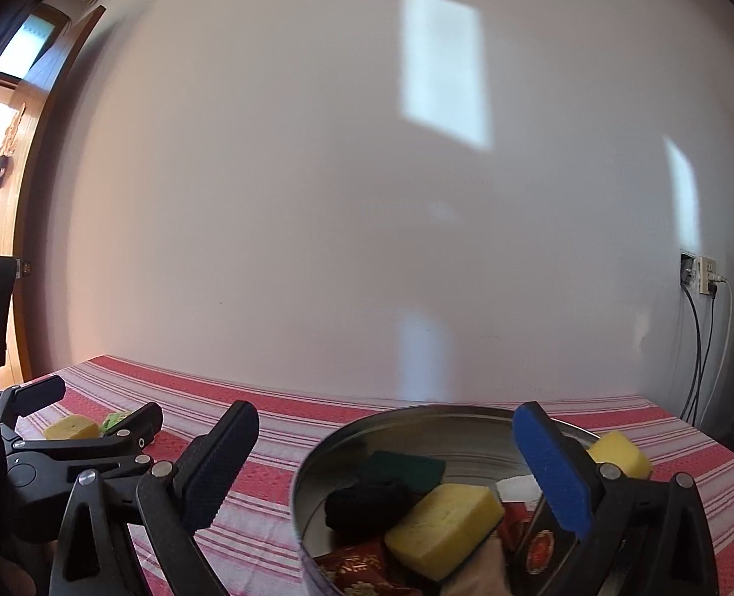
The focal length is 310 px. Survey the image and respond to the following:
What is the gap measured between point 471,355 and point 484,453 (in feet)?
0.667

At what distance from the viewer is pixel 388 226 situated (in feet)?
1.492

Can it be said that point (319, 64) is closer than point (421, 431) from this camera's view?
No

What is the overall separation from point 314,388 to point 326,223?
0.266 m

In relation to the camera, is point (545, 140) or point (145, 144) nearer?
point (545, 140)

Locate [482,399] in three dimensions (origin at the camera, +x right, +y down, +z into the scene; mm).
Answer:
(188, 166, 465)

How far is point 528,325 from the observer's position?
446 millimetres

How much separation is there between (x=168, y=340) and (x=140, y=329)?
90 millimetres

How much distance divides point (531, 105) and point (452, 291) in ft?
1.192

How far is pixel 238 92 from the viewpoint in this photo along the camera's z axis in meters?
0.459

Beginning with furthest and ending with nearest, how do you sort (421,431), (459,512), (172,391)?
(172,391)
(421,431)
(459,512)

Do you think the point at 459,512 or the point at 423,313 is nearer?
the point at 459,512

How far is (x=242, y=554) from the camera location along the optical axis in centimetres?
15.2

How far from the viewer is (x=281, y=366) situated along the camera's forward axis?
1.629 ft

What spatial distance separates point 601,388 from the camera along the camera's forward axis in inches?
17.36

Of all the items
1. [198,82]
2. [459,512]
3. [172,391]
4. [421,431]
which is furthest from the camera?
[198,82]

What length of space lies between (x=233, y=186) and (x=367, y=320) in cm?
32.2

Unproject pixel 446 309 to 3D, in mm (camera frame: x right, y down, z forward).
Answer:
(119, 16, 457)

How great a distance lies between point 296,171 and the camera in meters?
0.461

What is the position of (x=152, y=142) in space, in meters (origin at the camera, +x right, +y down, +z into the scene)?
(-0.464, -0.339, 0.487)

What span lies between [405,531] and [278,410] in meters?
0.289

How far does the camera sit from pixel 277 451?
0.299m

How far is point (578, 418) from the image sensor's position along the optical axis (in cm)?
36.5
